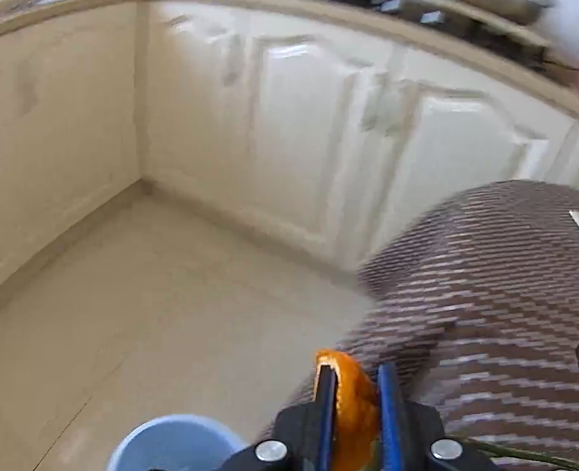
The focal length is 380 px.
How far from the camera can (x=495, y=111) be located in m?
0.676

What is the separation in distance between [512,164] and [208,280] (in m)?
0.884

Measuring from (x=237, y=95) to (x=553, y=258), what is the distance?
0.905 m

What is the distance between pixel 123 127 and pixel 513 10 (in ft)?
3.919

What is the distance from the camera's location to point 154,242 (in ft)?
4.062

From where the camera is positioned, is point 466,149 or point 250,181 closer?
point 466,149

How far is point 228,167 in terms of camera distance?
114.4cm

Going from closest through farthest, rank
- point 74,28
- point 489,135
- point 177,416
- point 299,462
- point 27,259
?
1. point 299,462
2. point 177,416
3. point 489,135
4. point 74,28
5. point 27,259

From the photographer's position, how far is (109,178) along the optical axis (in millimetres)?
1216

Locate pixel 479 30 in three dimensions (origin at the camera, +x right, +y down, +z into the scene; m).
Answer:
(0.481, -0.577, 0.839)

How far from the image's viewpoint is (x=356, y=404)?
4.15 inches

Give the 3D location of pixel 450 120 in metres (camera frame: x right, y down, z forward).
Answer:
(0.334, -0.256, 0.742)

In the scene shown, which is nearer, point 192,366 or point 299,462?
point 299,462

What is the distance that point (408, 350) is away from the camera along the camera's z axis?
223 mm

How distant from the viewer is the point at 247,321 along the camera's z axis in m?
1.037

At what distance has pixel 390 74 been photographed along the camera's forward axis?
0.757 m

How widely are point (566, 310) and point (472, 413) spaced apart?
0.118 metres

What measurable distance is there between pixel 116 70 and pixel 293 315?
0.934 m

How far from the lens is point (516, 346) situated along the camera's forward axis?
181mm

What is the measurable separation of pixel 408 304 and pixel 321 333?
82.4 cm

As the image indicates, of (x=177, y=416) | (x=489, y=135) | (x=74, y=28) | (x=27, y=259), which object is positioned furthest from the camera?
(x=27, y=259)

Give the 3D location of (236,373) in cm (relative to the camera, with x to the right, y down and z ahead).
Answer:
(-14.1, 33.8, 90.9)
